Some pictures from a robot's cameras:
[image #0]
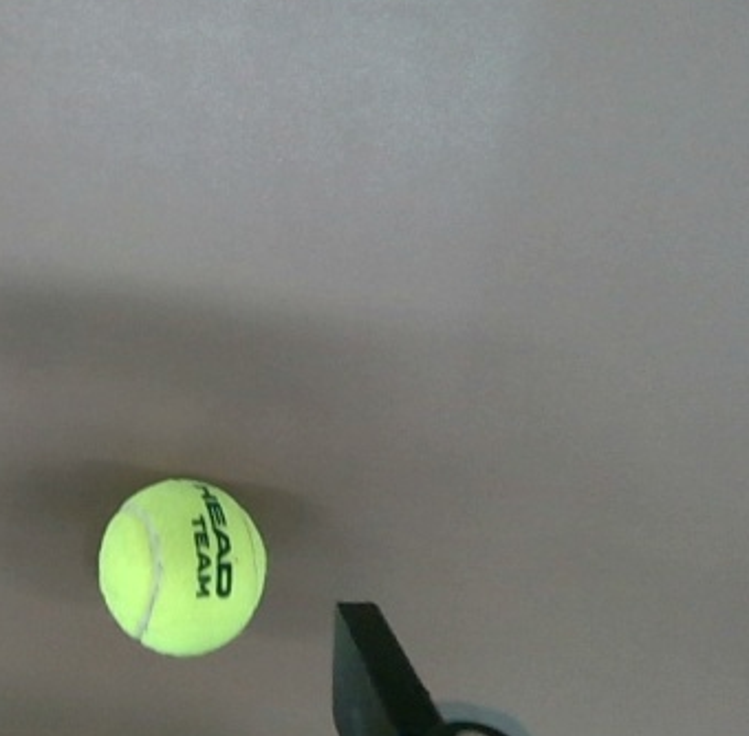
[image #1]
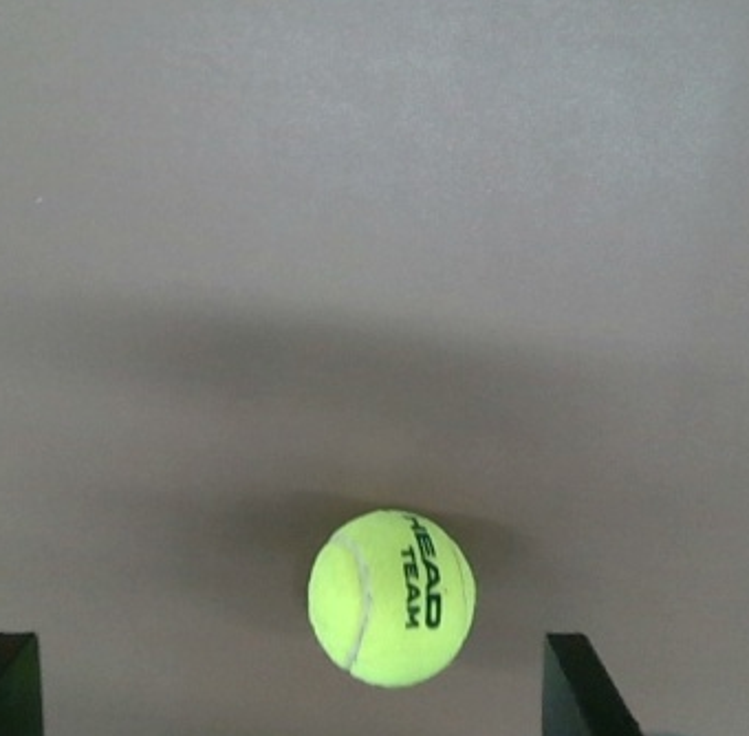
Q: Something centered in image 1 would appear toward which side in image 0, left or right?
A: left
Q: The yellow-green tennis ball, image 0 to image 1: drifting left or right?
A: right
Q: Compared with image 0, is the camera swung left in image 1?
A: yes
